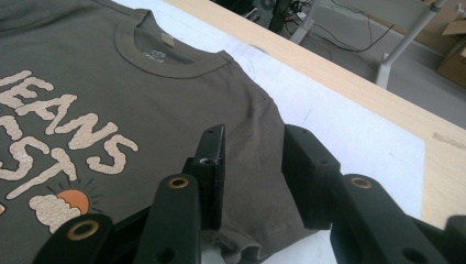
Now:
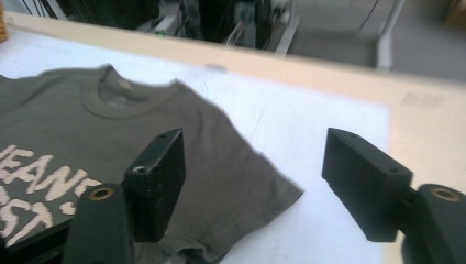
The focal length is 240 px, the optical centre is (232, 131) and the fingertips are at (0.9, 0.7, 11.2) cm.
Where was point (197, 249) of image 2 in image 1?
[255, 247]
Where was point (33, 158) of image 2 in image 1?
[54, 94]
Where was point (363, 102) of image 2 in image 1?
[403, 129]
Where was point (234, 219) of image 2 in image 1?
[286, 219]
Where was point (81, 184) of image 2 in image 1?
[112, 139]
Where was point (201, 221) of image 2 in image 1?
[251, 214]
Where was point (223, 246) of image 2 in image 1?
[275, 247]
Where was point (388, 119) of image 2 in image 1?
[424, 151]
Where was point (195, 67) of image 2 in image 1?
[241, 43]
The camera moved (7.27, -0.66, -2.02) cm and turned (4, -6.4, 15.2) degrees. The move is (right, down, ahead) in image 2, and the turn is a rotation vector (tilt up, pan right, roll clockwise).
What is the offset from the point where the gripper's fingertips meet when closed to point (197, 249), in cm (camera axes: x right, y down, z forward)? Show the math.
In image 1: (255, 247)
Lens distortion: small
With the camera's turn undone = (255, 247) rotated by (-4, 6.4, -15.2) degrees = (318, 257)
Disparity in x = 318 - 197 = 121 px
Pixels from centre = 318 - 232 = 86 px
Depth = (focal length × move right - pixels from centre × move ahead) / disparity = (240 × 7.27 - 86 × (-2.02)) / 121 = (1744.8 - (-173.72)) / 121 = 1918.52 / 121 = 15.9 cm
Right of the camera = (x - centre x) × depth / focal length = (197 - 232) × 15.9 / 240 = -2.3 cm
Down from the camera = (y - centre y) × depth / focal length = (249 - 131) × 15.9 / 240 = 7.8 cm
From the fingertips = (right, down, depth) - fingertips = (-2.3, 7.8, 15.9) - (0.9, 0.7, 11.2) = (-3.2, 7.1, 4.7) cm
Would closing now pinch that exact spot? no
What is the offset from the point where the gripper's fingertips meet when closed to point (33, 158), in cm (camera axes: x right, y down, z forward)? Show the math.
In image 1: (54, 94)
Lens distortion: small
With the camera's turn undone = (54, 94) rotated by (-4, 6.4, -15.2) degrees = (92, 154)
Disparity in x = 92 - 33 = 59 px
Pixels from centre = 92 - 232 = -140 px
Depth = (focal length × move right - pixels from centre × move ahead) / disparity = (240 × 7.27 - (-140) × (-2.02)) / 59 = (1744.8 - 282.8) / 59 = 1462 / 59 = 24.8 cm
Right of the camera ≈ -20.9 cm
Down from the camera ≈ 2.9 cm
From the fingertips = (right, down, depth) - fingertips = (-20.9, 2.9, 24.8) - (0.9, 0.7, 11.2) = (-21.8, 2.2, 13.6) cm
Would closing now pinch that exact spot? no
